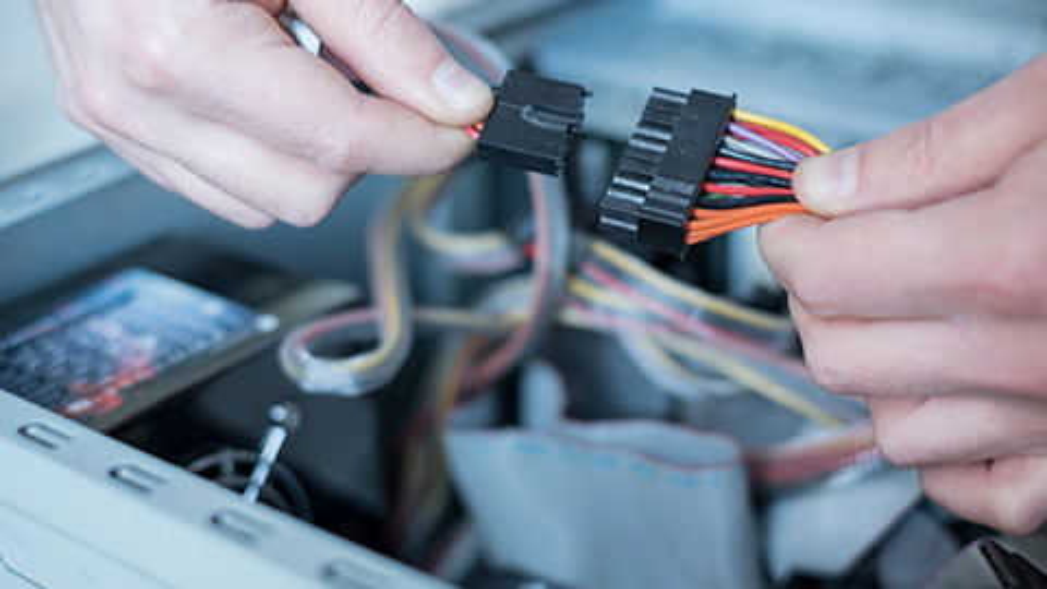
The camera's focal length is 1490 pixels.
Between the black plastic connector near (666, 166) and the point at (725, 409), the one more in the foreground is the black plastic connector near (666, 166).
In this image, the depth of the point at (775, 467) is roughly 58.3 cm.
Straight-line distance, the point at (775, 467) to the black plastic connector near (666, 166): 19.4 cm.
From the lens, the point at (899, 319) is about 40.4 cm away.
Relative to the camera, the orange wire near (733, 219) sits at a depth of 42.6 cm.
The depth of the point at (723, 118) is 43.8 cm.
